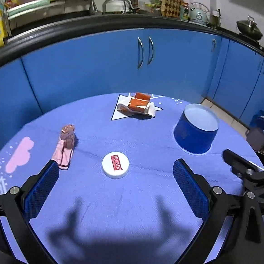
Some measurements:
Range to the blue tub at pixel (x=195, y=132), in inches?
7.4
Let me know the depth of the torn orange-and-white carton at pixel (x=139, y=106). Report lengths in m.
0.256
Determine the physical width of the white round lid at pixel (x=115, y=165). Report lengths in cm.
3.8
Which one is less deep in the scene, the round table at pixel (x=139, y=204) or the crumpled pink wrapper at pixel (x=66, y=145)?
round table
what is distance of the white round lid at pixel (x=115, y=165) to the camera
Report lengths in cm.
19.0
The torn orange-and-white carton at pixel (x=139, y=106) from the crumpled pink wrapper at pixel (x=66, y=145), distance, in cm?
14.8
